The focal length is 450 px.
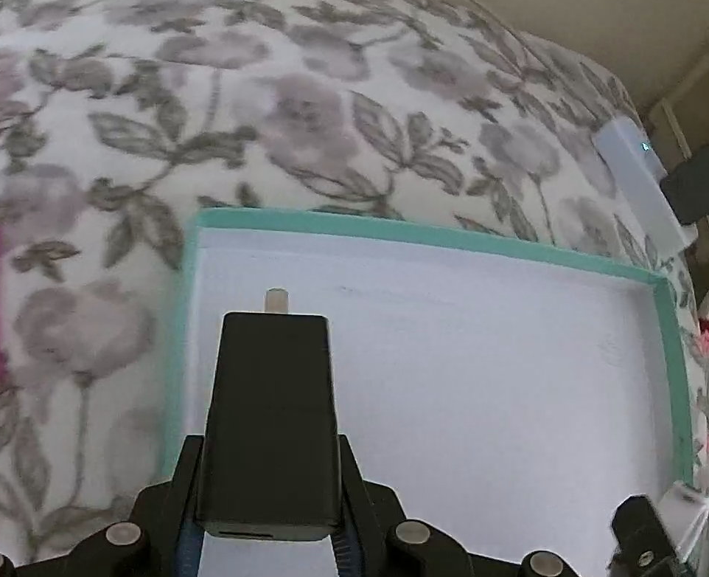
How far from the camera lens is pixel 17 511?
13.6 centimetres

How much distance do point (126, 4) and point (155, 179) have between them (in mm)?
181

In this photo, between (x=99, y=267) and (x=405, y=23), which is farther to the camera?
(x=405, y=23)

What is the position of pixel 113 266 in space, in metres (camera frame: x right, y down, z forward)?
(-0.111, -0.012, 0.190)

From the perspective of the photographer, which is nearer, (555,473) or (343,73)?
(555,473)

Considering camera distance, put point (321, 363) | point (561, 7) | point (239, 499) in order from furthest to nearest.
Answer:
1. point (561, 7)
2. point (321, 363)
3. point (239, 499)

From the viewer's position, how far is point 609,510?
21.5 centimetres

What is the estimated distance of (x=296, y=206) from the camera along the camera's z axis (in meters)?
0.228

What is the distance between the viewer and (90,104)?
220 mm

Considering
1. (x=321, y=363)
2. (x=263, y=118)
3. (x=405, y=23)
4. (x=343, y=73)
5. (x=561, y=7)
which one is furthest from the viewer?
(x=561, y=7)

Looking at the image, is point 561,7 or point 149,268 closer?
point 149,268

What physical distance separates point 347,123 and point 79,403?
209 mm

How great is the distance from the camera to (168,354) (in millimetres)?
182

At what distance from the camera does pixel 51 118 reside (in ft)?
0.688

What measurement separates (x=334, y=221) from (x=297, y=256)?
2.9cm

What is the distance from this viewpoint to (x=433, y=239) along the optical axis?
214 millimetres

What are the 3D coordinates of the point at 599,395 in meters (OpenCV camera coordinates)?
(0.150, 0.058, 0.238)

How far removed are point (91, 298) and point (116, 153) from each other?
0.085 m

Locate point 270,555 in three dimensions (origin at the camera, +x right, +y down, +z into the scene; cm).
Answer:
(-3.0, 10.9, 16.1)

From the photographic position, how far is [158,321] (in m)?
0.187

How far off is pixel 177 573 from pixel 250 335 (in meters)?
0.058

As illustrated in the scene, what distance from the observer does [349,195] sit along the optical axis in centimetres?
24.0

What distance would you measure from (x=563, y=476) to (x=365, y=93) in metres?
0.252
